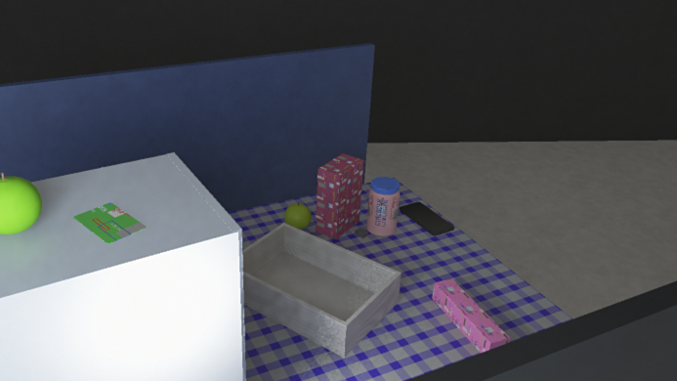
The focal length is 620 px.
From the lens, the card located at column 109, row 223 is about 0.77 m away.
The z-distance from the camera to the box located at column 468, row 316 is 1.20 m.
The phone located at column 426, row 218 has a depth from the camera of 1.58 m.
